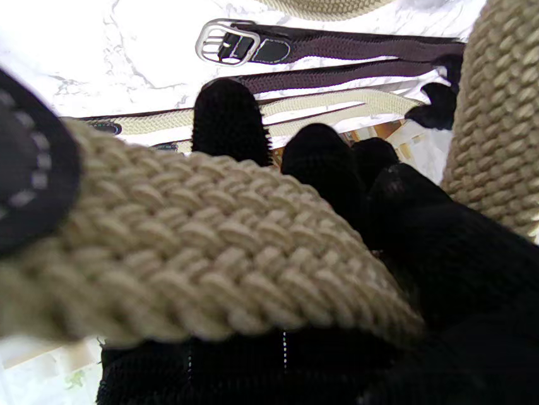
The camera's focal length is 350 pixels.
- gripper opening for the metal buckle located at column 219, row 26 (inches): 1.8
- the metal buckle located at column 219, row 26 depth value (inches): 9.7
